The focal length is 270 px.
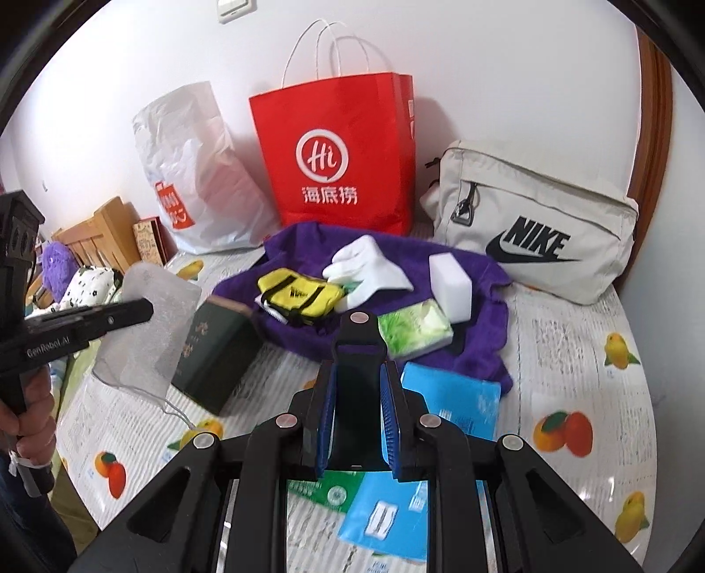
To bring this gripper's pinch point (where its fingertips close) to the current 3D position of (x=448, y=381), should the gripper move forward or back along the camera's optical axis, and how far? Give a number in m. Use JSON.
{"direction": "forward", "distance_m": 0.076}

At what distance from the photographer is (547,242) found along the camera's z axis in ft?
0.958

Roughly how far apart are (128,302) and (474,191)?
411 millimetres

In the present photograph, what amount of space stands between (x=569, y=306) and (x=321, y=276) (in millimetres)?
378

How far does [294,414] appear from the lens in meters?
0.082

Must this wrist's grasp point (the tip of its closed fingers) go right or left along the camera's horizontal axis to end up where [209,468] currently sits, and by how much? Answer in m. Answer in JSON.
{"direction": "left", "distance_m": 0.040}

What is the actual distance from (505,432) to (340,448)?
0.198 m

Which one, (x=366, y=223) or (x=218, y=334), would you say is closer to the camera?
(x=218, y=334)

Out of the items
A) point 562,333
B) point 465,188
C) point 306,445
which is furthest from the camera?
point 465,188

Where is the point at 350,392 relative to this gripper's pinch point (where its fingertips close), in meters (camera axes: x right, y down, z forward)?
(-0.005, 0.004, -0.014)

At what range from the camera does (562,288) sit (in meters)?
0.311

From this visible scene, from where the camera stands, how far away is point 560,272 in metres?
0.299

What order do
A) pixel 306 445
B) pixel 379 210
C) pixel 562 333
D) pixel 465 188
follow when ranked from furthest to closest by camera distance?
pixel 379 210, pixel 465 188, pixel 562 333, pixel 306 445

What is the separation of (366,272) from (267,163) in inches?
10.09

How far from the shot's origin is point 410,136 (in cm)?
35.6

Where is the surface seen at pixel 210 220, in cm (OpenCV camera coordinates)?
(-25.3, -13.7, 40.2)

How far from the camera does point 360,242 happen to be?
1.200 feet

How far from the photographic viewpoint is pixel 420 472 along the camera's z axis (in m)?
0.065

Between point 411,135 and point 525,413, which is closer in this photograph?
point 525,413

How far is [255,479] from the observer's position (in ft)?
0.174

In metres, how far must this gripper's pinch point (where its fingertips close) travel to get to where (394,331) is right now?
0.156

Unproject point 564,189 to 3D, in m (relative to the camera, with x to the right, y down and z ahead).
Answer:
(0.282, -0.151, 0.268)

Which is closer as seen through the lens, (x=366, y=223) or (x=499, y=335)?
(x=499, y=335)

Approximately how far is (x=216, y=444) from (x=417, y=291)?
32.2 centimetres

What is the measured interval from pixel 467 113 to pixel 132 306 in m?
0.517

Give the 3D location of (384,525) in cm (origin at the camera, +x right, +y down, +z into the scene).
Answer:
(1.7, 14.8, 13.2)

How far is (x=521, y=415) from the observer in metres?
0.222
